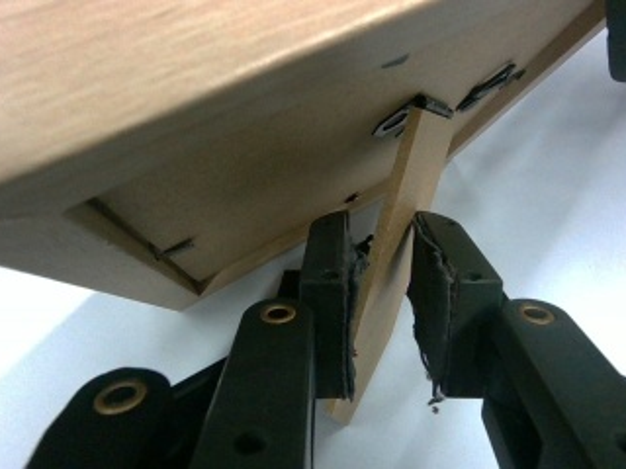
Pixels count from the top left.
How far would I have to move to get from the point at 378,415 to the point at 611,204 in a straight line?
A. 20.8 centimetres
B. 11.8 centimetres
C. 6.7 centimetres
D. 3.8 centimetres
B
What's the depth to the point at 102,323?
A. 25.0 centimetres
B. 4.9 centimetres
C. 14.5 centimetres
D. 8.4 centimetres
C
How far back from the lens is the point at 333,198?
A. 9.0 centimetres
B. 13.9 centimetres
B
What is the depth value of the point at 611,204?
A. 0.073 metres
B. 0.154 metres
B
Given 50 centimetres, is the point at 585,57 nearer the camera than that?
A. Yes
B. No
A
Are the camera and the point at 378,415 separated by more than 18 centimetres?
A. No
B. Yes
A
